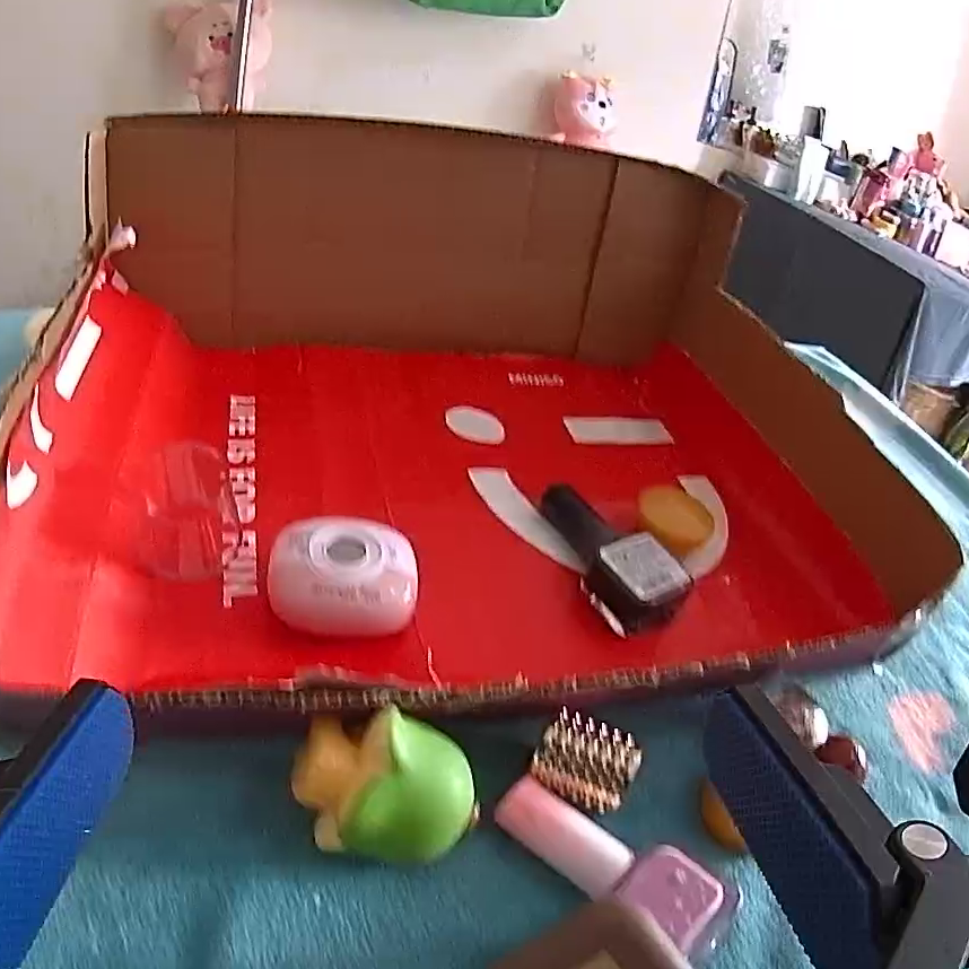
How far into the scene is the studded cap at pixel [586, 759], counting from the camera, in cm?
19.1

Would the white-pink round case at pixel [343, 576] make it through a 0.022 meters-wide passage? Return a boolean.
false

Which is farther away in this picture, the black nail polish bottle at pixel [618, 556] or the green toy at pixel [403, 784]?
black nail polish bottle

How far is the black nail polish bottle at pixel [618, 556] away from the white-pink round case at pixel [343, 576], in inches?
4.3

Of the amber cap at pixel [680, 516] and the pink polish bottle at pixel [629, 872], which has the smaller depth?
pink polish bottle

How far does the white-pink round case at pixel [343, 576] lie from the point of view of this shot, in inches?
8.9

